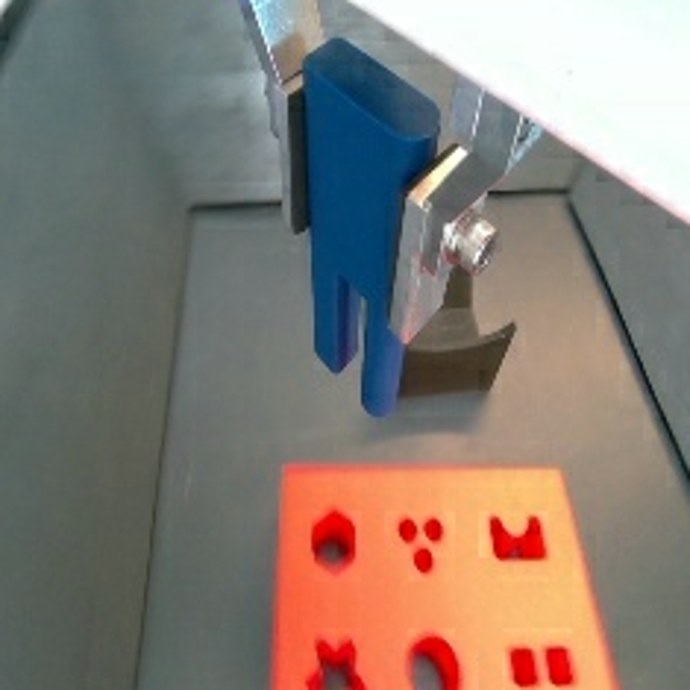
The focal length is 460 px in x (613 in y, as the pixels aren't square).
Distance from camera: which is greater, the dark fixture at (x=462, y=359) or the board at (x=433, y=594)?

dark fixture

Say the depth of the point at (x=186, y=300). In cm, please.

51.0

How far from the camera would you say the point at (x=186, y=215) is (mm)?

557

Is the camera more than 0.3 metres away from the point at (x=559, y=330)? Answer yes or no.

yes

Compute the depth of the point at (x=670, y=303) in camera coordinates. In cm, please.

49.9

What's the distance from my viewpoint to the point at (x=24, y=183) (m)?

0.390

